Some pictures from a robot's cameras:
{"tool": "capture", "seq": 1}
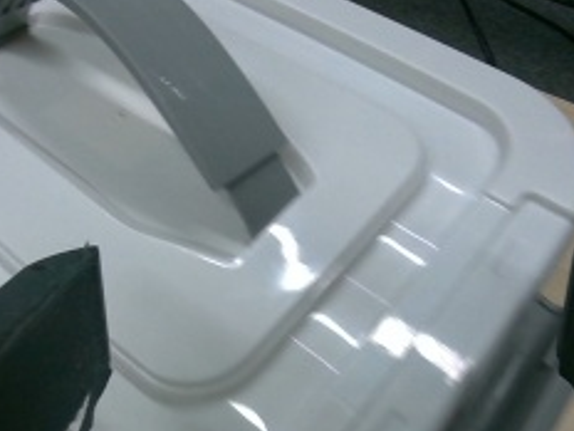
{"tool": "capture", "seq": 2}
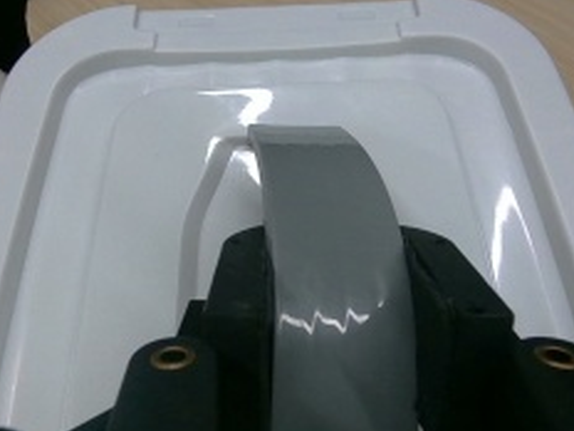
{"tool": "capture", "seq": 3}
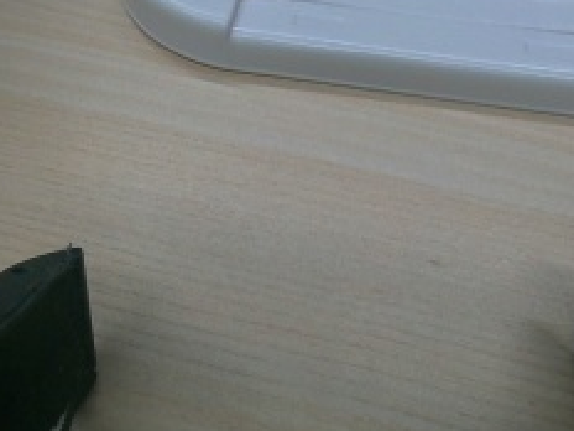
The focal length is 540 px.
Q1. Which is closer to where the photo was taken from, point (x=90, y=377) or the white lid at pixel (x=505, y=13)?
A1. point (x=90, y=377)

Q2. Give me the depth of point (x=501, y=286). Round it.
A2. 0.11 meters

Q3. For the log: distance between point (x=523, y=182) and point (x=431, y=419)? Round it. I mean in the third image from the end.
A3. 0.07 meters

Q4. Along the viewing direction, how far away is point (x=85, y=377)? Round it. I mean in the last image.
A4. 0.08 meters

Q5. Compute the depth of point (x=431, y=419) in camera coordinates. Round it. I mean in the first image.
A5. 0.11 meters

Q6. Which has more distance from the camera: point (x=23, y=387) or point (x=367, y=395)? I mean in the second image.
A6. point (x=23, y=387)

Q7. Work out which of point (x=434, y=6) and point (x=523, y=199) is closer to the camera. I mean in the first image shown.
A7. point (x=523, y=199)

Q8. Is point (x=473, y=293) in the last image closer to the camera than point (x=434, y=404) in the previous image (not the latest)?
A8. no

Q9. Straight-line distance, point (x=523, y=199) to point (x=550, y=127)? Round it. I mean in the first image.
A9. 0.03 meters

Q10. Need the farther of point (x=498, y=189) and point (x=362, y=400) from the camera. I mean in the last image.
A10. point (x=498, y=189)

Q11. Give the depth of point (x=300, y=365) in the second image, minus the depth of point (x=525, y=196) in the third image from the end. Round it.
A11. -0.06 meters

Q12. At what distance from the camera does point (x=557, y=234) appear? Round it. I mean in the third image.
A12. 0.11 meters

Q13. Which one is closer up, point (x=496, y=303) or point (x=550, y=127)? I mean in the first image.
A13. point (x=496, y=303)

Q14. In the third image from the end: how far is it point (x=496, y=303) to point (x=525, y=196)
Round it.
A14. 0.03 meters

